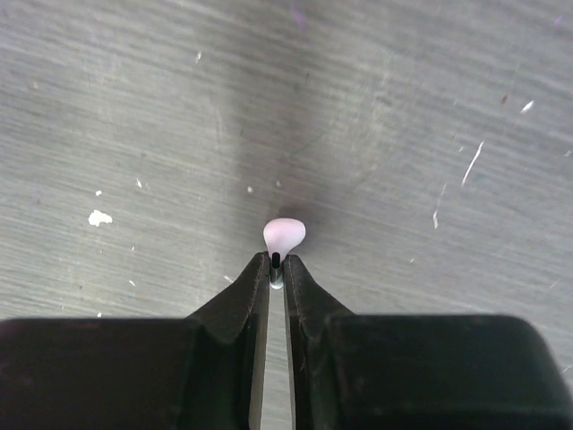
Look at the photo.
estimated depth of the surface at 426,38:
11.0 cm
the surface at 192,289 z-depth:
17.2 cm
the surface at 144,219 distance from lens:
15.0 cm
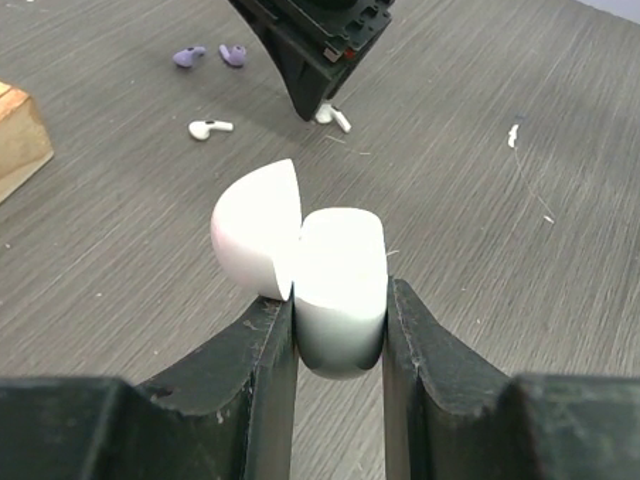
estimated depth of the surface at 48,191:
37.6 cm
the surface at 282,70 z-depth:
39.6 cm
the surface at 109,89 distance from lens:
44.7 cm
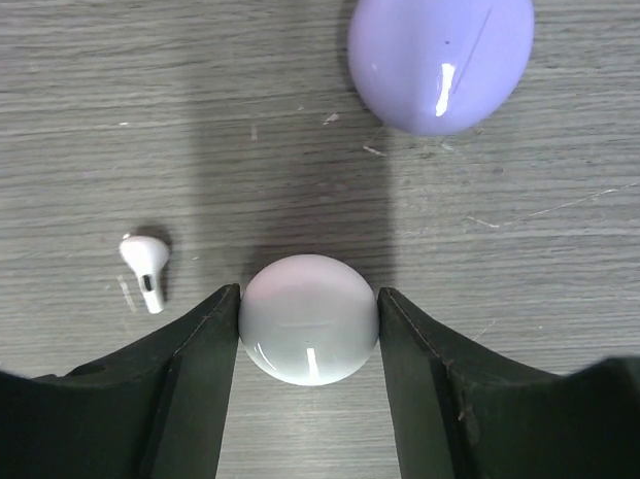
estimated depth of the surface at 434,97:
11.1 cm
the surface at 364,205 z-depth:
14.3 cm
the surface at 290,206 distance from lens:
14.4 cm
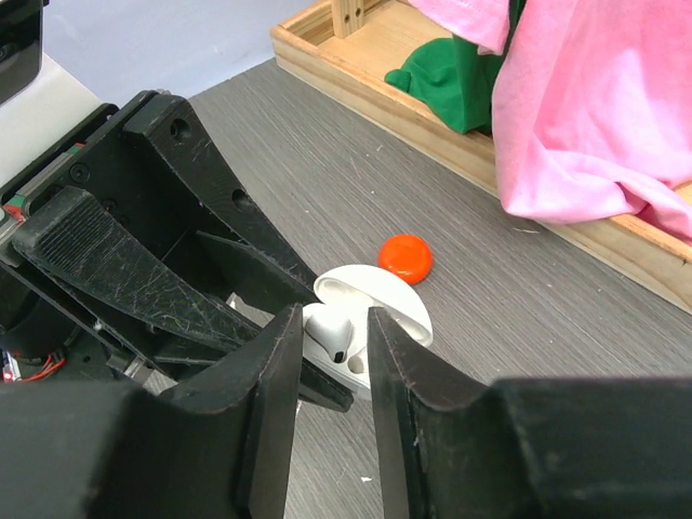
estimated depth of the surface at 564,447:
3.0 cm
the surface at 361,390 z-depth:
15.6 cm
the surface at 527,256 distance from lens:
39.8 cm
